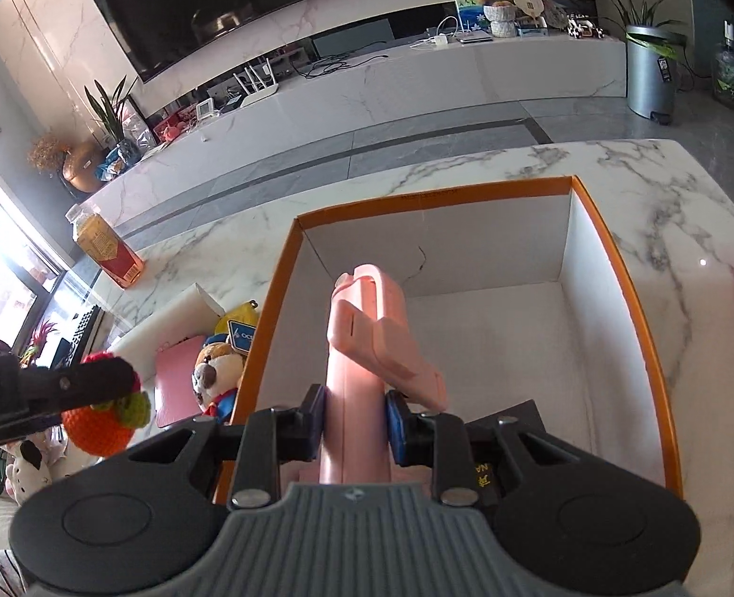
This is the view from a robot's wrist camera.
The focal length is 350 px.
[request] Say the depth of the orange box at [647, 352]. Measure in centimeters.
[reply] 12.8 cm
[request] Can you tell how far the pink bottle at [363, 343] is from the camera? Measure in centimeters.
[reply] 11.3 cm
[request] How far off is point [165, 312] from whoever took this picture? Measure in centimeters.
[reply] 35.2 cm
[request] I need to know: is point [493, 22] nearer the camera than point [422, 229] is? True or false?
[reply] false
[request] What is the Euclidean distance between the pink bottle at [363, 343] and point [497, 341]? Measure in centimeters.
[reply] 19.7 cm
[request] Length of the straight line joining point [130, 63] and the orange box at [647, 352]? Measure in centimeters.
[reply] 232.2 cm
